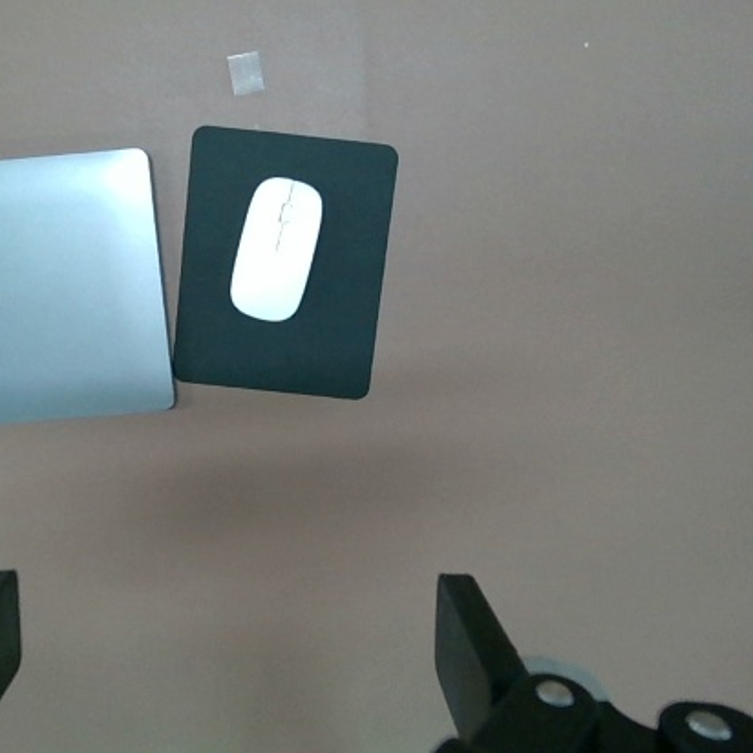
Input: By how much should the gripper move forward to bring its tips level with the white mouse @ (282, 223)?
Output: Around 0.41 m to go.
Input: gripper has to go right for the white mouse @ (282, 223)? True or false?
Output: true
